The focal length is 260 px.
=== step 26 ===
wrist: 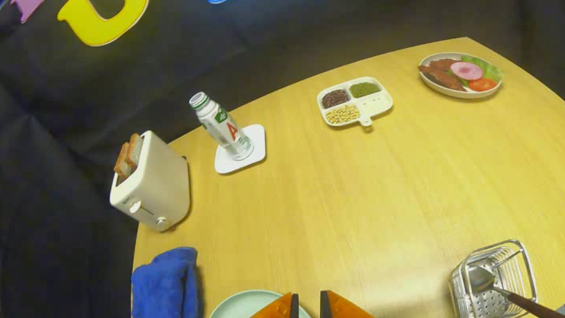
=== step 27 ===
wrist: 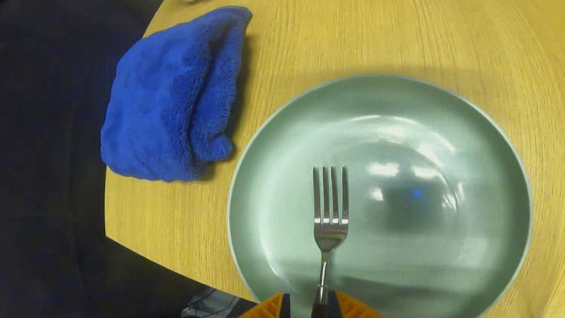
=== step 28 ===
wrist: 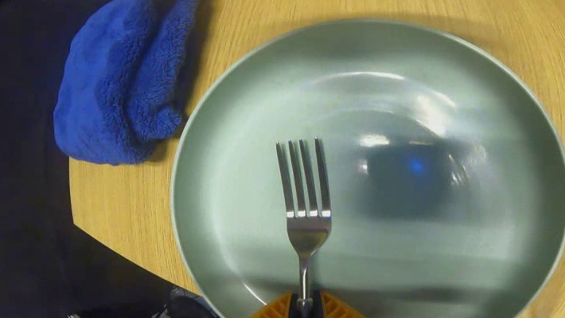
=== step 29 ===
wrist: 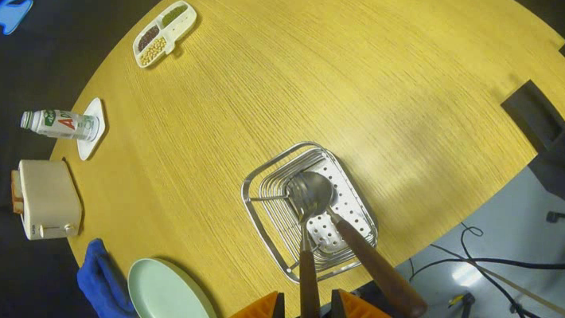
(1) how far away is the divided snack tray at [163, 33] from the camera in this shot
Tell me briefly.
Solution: 18.0 inches.
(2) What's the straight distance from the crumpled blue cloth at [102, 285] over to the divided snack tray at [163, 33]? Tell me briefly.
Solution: Roughly 23.1 inches.
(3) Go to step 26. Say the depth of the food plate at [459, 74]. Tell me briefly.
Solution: Close to 20.6 inches.
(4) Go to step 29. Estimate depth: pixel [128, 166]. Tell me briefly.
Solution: Estimated at 16.8 inches.
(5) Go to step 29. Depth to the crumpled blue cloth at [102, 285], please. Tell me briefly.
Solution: 14.0 inches, roughly.
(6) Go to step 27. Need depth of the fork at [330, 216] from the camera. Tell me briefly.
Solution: Somewhere near 6.7 inches.
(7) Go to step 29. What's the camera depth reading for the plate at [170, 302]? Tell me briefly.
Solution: The depth is 13.3 inches.
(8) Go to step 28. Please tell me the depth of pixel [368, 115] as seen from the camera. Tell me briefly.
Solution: Close to 5.0 inches.
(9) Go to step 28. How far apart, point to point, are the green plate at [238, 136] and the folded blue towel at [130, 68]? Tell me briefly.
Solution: The distance is about 3.3 inches.
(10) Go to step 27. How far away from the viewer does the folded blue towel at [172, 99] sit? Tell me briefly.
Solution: The depth is 6.9 inches.
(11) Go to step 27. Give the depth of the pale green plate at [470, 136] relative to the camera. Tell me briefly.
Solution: About 5.2 inches.
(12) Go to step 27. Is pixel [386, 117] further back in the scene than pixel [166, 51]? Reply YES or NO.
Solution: NO
